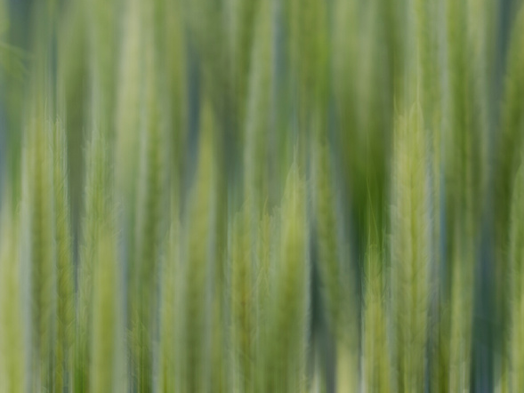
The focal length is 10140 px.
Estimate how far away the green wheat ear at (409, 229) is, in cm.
402.1
